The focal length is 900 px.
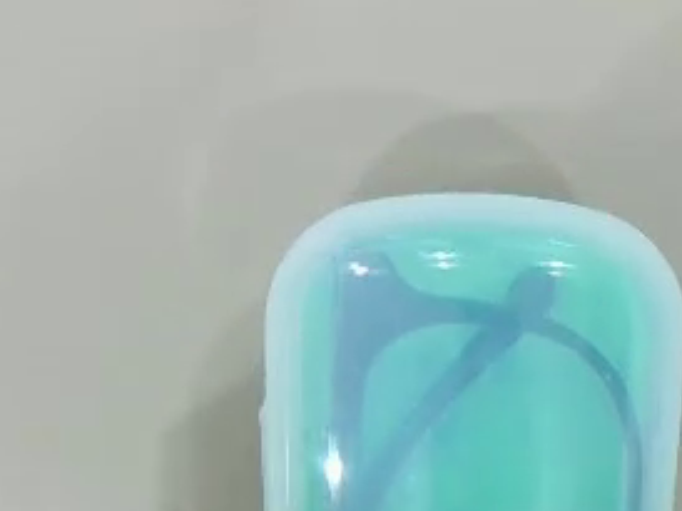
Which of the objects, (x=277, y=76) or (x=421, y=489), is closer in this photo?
(x=421, y=489)

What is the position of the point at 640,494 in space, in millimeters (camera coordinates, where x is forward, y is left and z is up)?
(122, -43, -34)

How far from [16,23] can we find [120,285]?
0.051m

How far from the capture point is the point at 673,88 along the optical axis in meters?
0.140

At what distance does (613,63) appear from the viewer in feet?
0.463

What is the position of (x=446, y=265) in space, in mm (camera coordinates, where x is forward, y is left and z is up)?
(123, -14, -1)

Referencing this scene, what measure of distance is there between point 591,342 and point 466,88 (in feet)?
0.155

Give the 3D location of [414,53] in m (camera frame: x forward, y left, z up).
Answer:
(0.145, -0.011, 0.033)

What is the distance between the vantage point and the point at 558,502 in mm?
121

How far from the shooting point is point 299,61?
0.147m

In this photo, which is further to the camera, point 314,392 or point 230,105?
point 230,105

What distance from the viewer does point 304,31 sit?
0.482 ft

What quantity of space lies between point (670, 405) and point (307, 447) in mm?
53

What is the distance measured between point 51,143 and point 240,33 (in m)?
0.038

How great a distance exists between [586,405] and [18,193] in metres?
0.102

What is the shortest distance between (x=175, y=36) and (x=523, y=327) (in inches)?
3.01

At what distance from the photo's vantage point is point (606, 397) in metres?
0.122

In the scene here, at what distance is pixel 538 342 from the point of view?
12.2 centimetres

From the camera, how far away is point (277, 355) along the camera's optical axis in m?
0.129

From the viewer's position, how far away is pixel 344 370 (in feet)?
0.407
